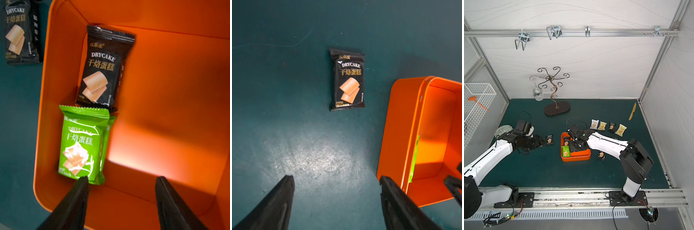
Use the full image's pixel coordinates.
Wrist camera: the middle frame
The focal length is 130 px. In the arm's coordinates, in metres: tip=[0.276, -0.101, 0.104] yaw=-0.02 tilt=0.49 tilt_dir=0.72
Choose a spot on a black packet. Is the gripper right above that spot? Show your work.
Black packet: pixel (347, 80)
Going straight down, the gripper lands at: (313, 141)
Offset right in the image ≈ 0.043 m
Offset up in the image ≈ 0.079 m
Image right, in the arm's axes = (cos(yaw), sin(yaw)) = (cos(-0.02), sin(-0.02)) = (1.000, -0.020)
Image up, in the arm's axes = (-sin(yaw), cos(yaw)) = (0.020, 1.000)
Move = offset right × image right + offset up × image up = 0.043 × (1.000, -0.020) + 0.079 × (0.020, 1.000) = (0.045, 0.078) m
New position = tip + move = (0.276, -0.101) + (0.045, 0.078) = (0.321, -0.023) m
Length of the move = √(0.045² + 0.078²) = 0.090 m
Lined up (within 0.02 m)? 0.090 ≥ 0.02, so no
